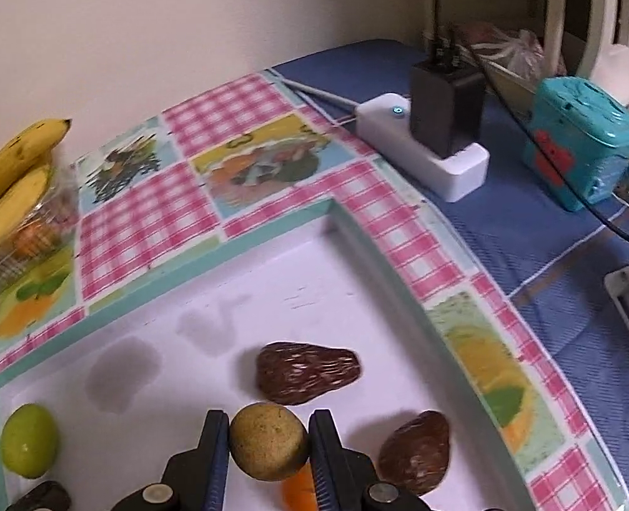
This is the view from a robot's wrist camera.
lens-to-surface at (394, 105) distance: 12.2 inches
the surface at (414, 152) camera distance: 11.0 inches
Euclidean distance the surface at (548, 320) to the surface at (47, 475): 13.5 inches
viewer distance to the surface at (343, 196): 10.8 inches
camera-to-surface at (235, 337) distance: 8.8 inches
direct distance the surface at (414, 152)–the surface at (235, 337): 7.4 inches
